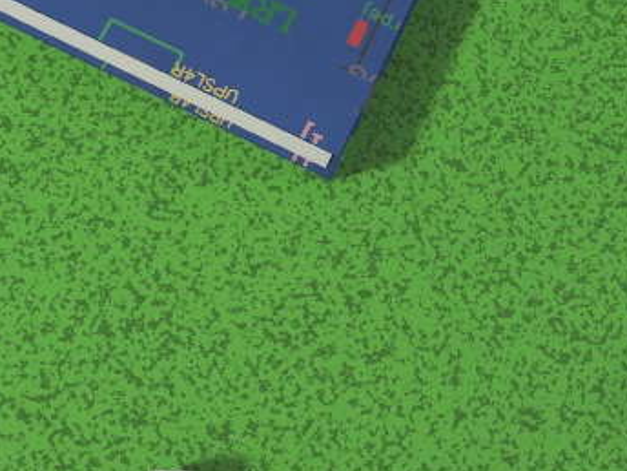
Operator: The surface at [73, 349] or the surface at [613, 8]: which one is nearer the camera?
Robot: surface at [73, 349]
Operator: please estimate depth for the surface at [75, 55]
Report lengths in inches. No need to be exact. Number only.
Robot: 10
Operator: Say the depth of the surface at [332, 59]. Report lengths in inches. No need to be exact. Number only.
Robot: 9
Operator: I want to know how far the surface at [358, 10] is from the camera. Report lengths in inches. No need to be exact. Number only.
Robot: 10
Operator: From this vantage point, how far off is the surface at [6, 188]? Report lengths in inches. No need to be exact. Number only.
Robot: 9
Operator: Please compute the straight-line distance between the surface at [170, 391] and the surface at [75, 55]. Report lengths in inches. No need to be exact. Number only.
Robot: 3
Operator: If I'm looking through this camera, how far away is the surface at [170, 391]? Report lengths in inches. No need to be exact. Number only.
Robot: 9
